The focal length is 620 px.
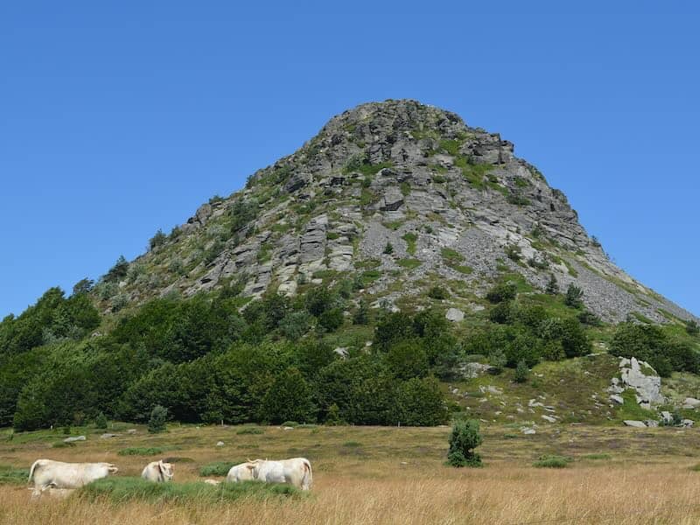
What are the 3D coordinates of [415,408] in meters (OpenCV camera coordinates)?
(7.57, 16.92, 72.12)

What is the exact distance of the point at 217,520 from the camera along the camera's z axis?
34.2 ft

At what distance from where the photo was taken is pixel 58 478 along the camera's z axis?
20.2 metres

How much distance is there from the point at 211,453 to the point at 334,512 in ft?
125

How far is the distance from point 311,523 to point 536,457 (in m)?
36.0

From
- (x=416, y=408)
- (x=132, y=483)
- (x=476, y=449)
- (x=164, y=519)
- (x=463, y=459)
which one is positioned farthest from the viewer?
(x=416, y=408)

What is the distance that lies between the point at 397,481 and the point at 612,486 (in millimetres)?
7983

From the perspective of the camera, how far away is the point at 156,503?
12.5 meters

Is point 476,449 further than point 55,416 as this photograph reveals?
No

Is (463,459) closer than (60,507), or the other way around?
(60,507)

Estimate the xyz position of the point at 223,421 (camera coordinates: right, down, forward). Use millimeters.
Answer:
(-15610, 19607, 76688)

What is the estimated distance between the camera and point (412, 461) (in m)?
39.8

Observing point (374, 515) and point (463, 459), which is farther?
point (463, 459)

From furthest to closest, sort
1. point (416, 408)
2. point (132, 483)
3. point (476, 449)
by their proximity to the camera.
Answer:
point (416, 408)
point (476, 449)
point (132, 483)

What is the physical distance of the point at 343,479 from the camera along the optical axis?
27.3 meters

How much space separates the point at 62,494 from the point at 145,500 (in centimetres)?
331

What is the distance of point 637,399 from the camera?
257ft

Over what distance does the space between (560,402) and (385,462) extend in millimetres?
45681

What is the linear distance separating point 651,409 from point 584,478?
206 feet

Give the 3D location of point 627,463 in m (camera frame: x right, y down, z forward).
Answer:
(16.27, 11.76, 36.38)

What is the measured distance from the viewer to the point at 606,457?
41.1 metres

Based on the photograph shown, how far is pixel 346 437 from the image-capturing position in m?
58.3

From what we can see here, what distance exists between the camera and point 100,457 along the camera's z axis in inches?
1718
